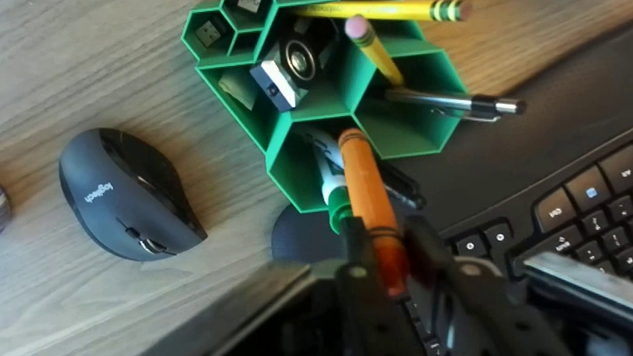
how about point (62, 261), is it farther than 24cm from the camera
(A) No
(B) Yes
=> (B)
